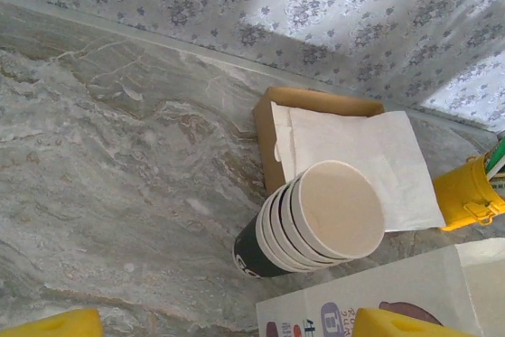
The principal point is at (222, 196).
Question: In mm, how far is the white paper cup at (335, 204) from the fingertips along x, y and z, given camera axes x right, y down, z forward? Positive values mean it lies in that axis's positive direction from the fingertips.
Answer: [108, -27, 248]

